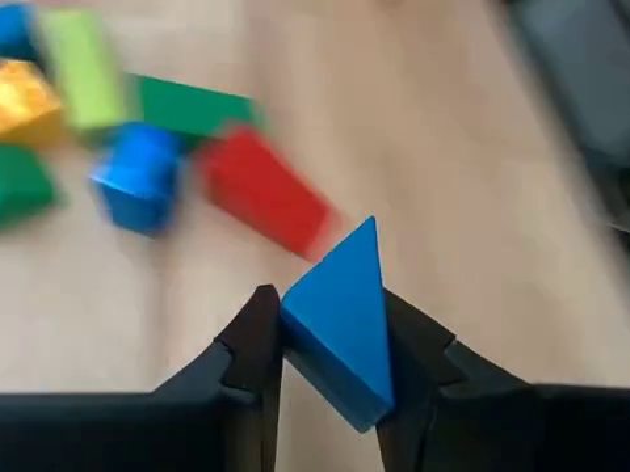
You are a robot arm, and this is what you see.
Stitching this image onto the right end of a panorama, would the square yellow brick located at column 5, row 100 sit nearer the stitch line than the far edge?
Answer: yes
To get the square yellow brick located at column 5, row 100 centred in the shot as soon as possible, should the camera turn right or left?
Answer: left
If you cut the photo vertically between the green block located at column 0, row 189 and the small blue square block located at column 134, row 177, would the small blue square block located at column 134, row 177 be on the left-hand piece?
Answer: no
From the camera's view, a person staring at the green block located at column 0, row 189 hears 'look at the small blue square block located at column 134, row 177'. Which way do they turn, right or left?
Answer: right
